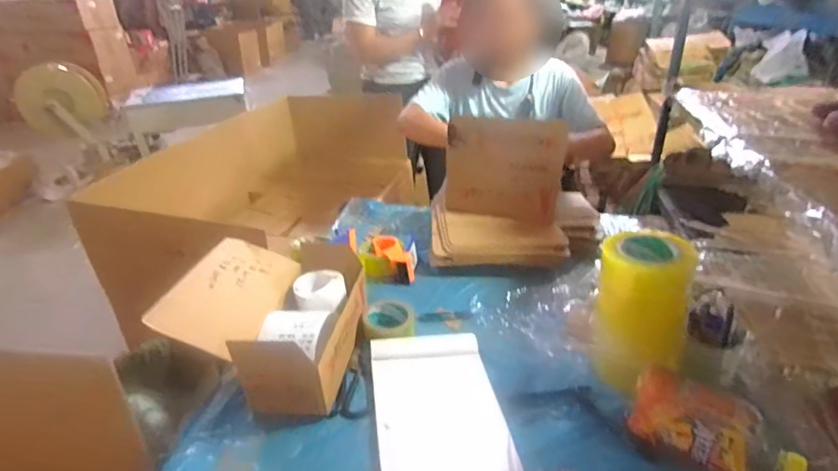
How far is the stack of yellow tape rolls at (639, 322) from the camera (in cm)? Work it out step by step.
Edges: (646, 229), (627, 395)
Actual size ≈ 26.0 cm
Size in the image = √((646 − 627)² + (395 − 229)²) = 167 px
Focal length ≈ 470 px
Depth = focal length × actual size / size in the image = 470 × 26.0 / 167 = 73.2 cm
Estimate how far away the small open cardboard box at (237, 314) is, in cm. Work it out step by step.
Edges: (141, 318), (361, 318)
Actual size ≈ 37.5 cm
Size in the image = 361 − 141 = 220 px
Depth = focal length × actual size / size in the image = 470 × 37.5 / 220 = 80.1 cm
